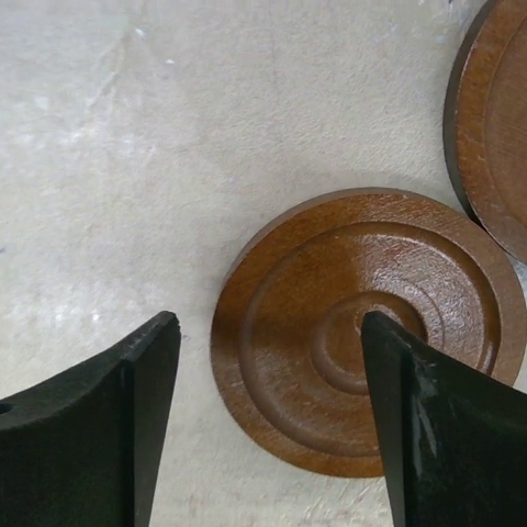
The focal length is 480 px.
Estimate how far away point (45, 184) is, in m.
0.16
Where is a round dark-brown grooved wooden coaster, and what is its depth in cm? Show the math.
Location: (371, 249)
Endpoints: (233, 414), (488, 235)
Size in pixels = √((488 − 233)² + (414 − 235)²) = 312 px
Physical size ≈ 10.7 cm
Depth = focal length × physical size ÷ size in pixels = 480 × 10.7 ÷ 312 = 16.5 cm
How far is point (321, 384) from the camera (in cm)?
17.3
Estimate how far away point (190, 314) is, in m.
0.17
